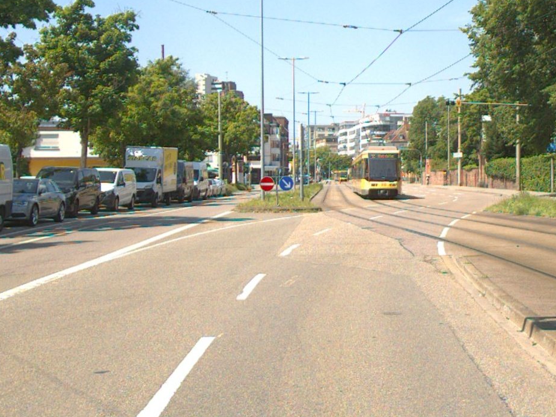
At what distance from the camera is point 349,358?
797 cm

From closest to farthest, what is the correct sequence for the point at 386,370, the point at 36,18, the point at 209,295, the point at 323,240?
the point at 386,370
the point at 209,295
the point at 323,240
the point at 36,18

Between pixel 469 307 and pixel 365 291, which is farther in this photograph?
pixel 365 291

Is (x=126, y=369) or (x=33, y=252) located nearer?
(x=126, y=369)

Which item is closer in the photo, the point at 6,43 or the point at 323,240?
the point at 323,240

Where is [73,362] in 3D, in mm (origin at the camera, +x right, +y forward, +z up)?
(-1648, 8143, -1184)

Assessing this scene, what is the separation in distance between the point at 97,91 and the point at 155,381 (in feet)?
140

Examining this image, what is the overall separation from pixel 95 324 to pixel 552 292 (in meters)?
5.14

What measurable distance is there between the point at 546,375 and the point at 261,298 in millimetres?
5254

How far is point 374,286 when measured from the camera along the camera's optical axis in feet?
42.4

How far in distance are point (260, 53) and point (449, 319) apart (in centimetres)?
3407

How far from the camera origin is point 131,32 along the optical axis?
50.6m

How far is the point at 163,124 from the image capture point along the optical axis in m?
68.9

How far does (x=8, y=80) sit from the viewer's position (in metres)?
40.3

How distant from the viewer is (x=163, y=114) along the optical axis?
5863cm

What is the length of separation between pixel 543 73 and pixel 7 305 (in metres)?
47.5

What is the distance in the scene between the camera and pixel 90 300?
476 inches

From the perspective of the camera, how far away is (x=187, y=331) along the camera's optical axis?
952cm

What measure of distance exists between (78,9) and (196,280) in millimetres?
38500

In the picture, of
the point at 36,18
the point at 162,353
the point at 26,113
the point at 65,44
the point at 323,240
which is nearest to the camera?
the point at 162,353

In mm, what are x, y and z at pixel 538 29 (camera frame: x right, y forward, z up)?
(14461, 52619, 9504)

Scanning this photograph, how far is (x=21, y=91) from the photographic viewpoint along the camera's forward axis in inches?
1601

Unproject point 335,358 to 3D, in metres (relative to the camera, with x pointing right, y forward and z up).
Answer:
(0.47, 8.00, -1.17)
